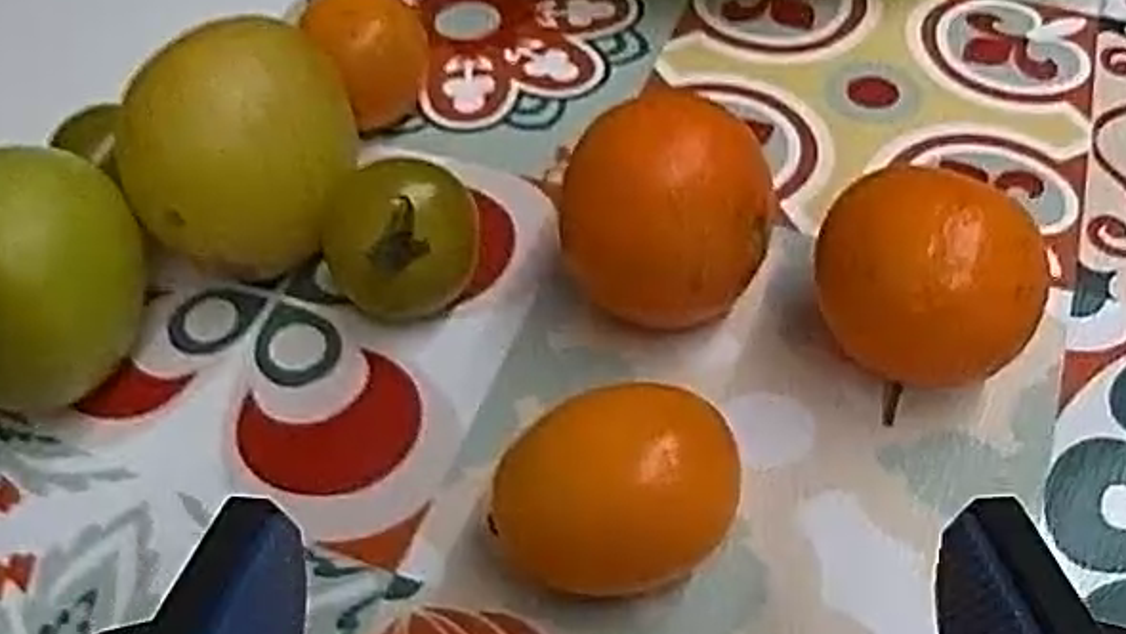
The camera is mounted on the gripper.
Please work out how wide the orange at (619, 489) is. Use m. It's about 0.037 meters across.
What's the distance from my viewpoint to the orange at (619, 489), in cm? 16.4 centimeters, roughly.
